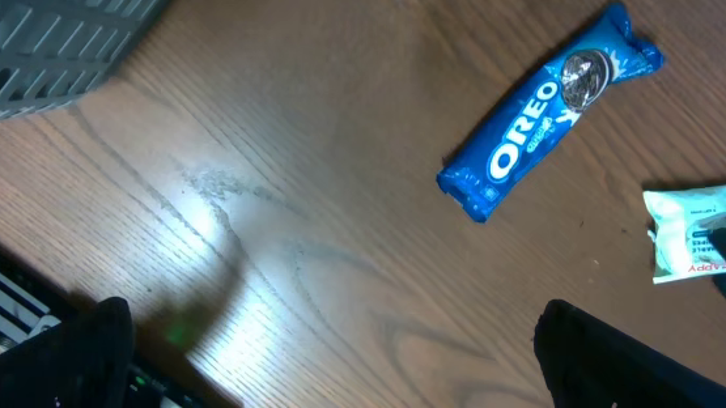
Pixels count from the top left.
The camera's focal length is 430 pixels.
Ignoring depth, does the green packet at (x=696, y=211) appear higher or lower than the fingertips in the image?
higher
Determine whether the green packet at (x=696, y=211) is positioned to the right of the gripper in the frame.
yes
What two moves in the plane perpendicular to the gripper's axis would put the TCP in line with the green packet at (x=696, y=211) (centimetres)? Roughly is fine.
right: 31cm, then down: 11cm
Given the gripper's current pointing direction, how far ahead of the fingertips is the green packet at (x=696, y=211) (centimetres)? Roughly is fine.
23cm
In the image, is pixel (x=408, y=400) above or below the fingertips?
below
